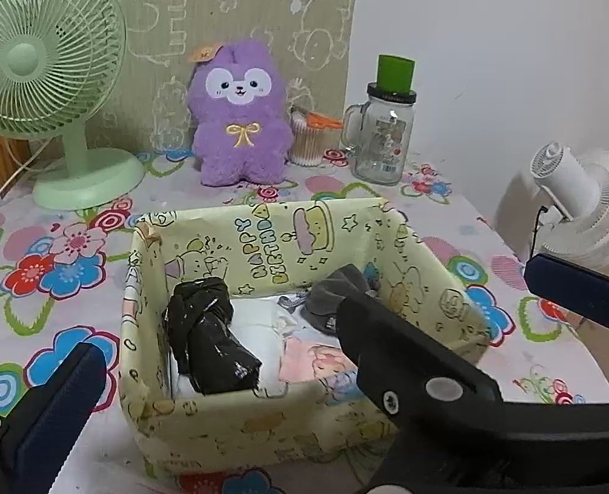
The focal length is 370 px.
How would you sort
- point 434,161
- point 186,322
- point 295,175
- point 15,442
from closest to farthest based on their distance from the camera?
point 15,442
point 186,322
point 295,175
point 434,161

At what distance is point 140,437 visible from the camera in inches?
5.54

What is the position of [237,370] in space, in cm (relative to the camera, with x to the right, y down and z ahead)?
(-3.7, 7.0, 20.0)

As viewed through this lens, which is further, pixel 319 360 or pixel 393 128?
pixel 393 128

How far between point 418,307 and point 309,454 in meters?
0.122

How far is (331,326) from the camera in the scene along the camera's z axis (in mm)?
273

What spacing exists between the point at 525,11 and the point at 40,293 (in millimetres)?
919

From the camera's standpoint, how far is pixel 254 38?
51.2 cm

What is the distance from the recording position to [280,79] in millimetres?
508

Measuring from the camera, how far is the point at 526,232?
904 mm

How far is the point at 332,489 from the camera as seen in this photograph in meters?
0.200

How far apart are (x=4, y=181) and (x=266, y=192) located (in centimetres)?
47.8

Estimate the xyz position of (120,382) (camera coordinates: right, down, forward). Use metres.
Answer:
(-0.079, 0.061, 0.142)

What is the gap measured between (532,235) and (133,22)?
84.6 cm

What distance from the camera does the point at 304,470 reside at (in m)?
0.209

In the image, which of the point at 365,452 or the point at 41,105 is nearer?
the point at 365,452

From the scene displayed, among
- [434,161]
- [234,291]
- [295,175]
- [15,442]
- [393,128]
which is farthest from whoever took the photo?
[434,161]

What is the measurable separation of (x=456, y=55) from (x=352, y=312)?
67.5cm

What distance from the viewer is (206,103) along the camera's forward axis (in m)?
0.468

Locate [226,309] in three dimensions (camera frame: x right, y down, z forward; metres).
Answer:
(-0.052, 0.042, 0.245)

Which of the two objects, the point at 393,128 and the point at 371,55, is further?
the point at 371,55

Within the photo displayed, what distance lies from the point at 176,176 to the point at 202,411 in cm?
43.3

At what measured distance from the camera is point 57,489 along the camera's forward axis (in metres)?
0.162
